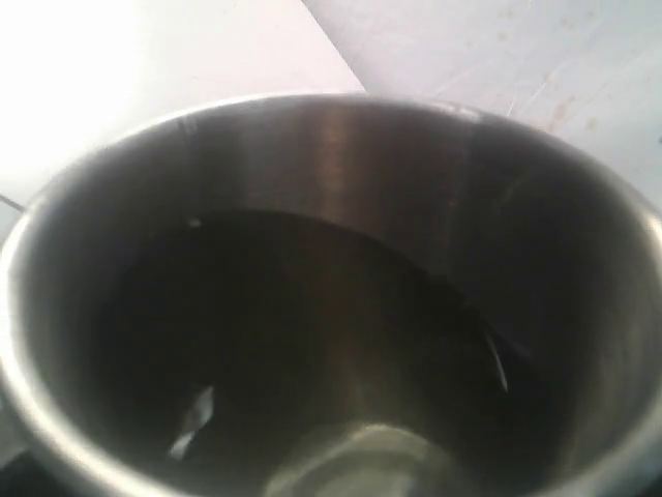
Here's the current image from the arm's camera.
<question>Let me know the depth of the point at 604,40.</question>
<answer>56.4 cm</answer>
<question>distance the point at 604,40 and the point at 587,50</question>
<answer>1.9 cm</answer>
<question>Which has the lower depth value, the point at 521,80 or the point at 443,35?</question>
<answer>the point at 521,80</answer>
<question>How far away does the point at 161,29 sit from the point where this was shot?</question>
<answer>67.2 cm</answer>
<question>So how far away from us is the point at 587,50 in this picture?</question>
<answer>57.8 cm</answer>
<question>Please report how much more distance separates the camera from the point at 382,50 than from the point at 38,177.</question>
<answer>46.2 cm</answer>
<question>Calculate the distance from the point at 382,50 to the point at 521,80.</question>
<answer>28.4 cm</answer>
